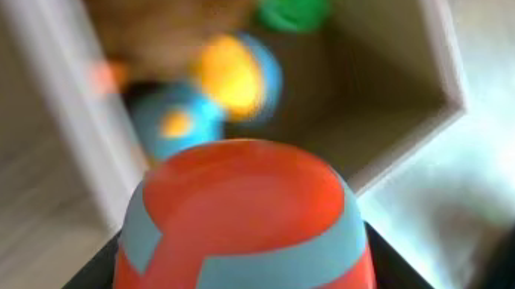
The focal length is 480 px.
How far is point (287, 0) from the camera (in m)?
0.303
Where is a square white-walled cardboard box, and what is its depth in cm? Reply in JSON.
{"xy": [373, 92], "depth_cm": 33.2}
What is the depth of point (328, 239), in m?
0.071
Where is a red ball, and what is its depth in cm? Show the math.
Pixel: (244, 255)
Endpoints: (120, 241), (365, 241)
Apparent size = 365 − 120 = 245 px
Actual size ≈ 3.7 cm
Distance from the camera = focal length × actual size / apparent size = 480 × 3.7 / 245 = 7.2 cm
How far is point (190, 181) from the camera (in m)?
0.075
